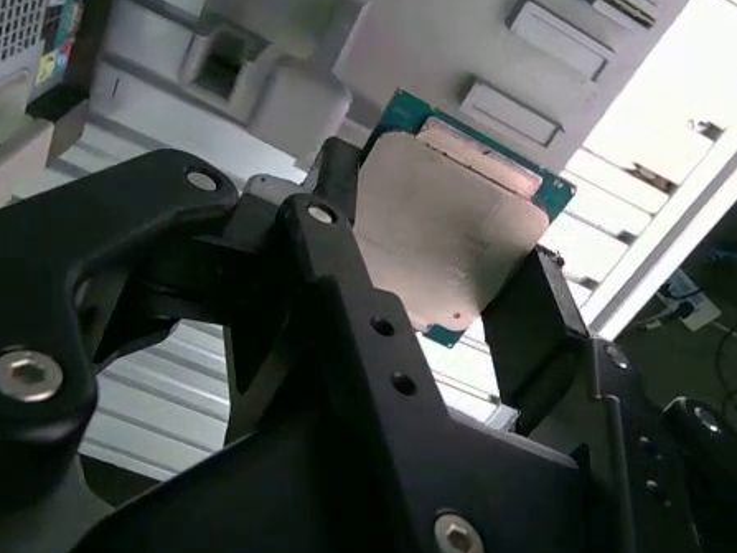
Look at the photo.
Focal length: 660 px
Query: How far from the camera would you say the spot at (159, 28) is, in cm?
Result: 35.4 centimetres
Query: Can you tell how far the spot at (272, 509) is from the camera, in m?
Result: 0.067 metres
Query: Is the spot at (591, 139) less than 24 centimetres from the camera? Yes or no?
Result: no
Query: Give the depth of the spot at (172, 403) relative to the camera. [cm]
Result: 51.7 centimetres
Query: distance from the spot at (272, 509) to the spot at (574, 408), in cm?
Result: 6.2 centimetres
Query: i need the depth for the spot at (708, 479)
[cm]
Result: 10.2 centimetres
